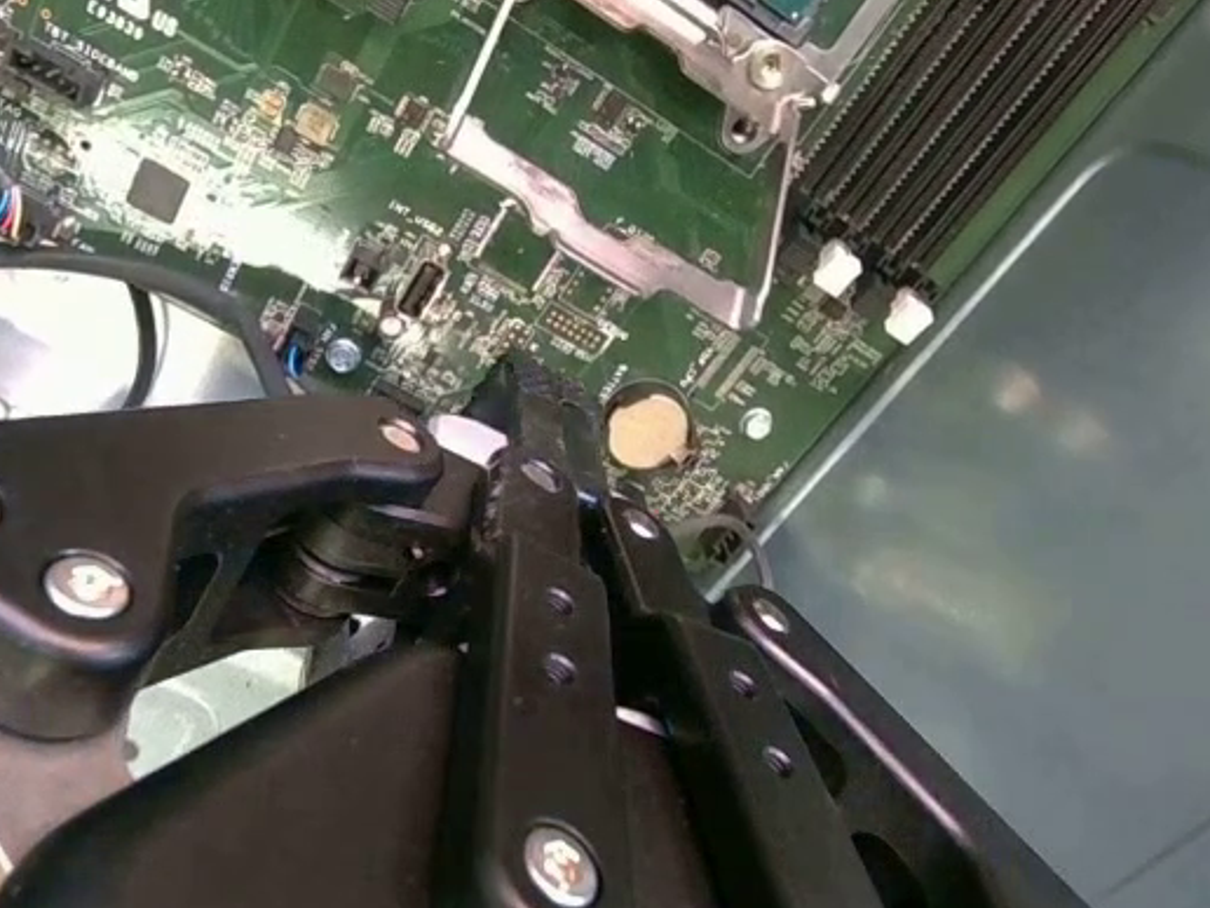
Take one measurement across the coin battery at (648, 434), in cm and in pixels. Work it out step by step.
Physical size: about 2.2 cm
Edge pixels: (636, 384), (657, 468)
Size in the image = sqrt((657 - 636)^2 + (468 - 384)^2) = 87 px
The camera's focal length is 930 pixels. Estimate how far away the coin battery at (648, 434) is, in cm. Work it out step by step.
Depth = focal length * physical size / size in the image = 930 * 2.2 / 87 = 23.5 cm
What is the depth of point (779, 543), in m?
0.231
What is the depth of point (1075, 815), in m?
0.135
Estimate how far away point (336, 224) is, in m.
0.203
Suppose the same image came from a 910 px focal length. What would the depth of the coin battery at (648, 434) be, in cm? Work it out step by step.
Depth = focal length * physical size / size in the image = 910 * 2.2 / 87 = 23.0 cm
